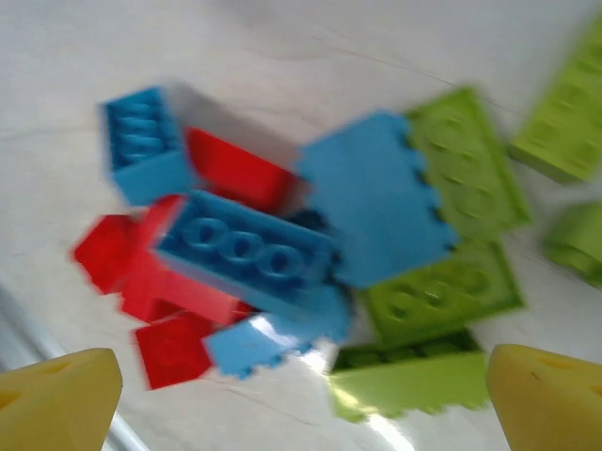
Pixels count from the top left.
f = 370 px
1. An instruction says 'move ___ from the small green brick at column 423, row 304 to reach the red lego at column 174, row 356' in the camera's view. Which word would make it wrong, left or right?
Right.
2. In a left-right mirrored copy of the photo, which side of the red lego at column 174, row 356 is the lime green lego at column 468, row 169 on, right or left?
Left.
